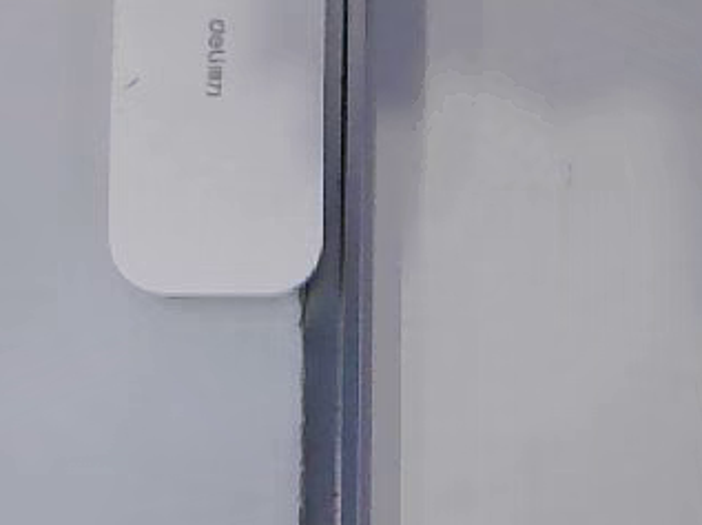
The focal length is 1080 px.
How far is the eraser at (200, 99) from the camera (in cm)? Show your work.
True size ≈ 6.0 cm
Edges: (112, 97), (323, 104)
Apparent size = sqrt((323 - 112)^2 + (104 - 97)^2) = 211 px
Distance = focal length * true size / apparent size = 1080 * 6.0 / 211 = 30.7 cm
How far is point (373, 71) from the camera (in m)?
0.34
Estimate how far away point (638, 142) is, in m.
0.34
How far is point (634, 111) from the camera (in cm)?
33.7
